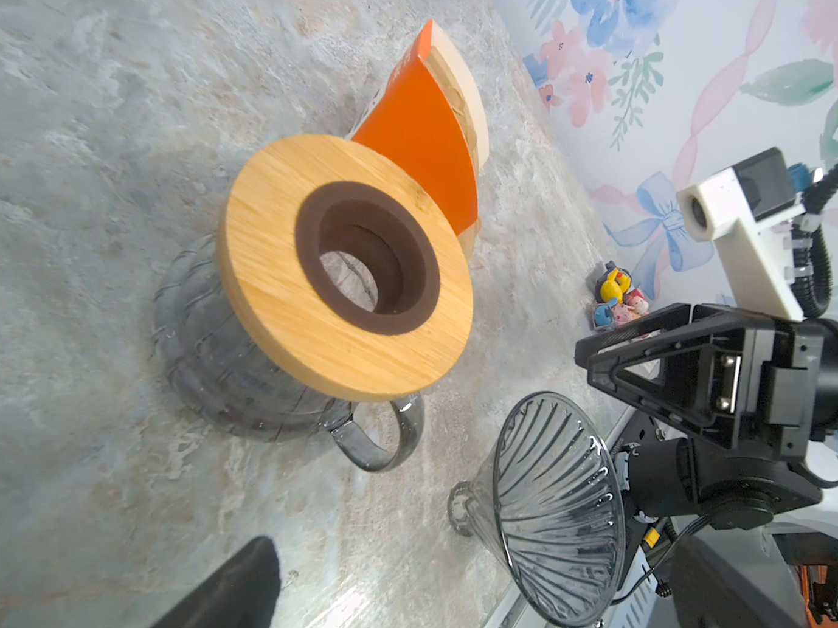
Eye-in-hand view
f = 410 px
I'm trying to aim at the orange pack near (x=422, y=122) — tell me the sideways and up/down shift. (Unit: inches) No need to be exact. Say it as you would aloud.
Left: one inch, up: three inches
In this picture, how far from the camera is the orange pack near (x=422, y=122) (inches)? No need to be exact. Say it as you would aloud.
Nine inches
